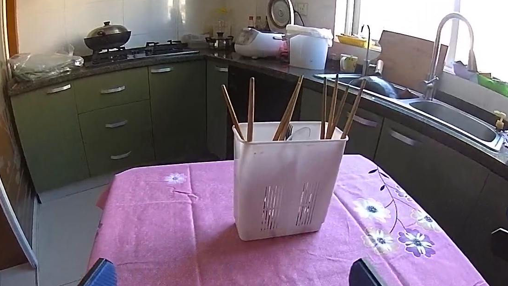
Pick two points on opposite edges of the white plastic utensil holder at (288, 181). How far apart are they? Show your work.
Real size ~ 13.9 cm
Edge pixels: (233, 182), (336, 179)
Apparent size = sqrt((336 - 233)**2 + (182 - 179)**2) = 103 px
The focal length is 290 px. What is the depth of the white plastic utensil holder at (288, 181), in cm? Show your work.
Depth = focal length * real size / apparent size = 290 * 13.9 / 103 = 39.1 cm
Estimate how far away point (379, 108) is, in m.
0.830
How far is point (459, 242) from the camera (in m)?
0.660
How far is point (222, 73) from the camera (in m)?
1.629
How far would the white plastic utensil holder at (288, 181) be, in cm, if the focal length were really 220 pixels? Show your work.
Depth = focal length * real size / apparent size = 220 * 13.9 / 103 = 29.7 cm
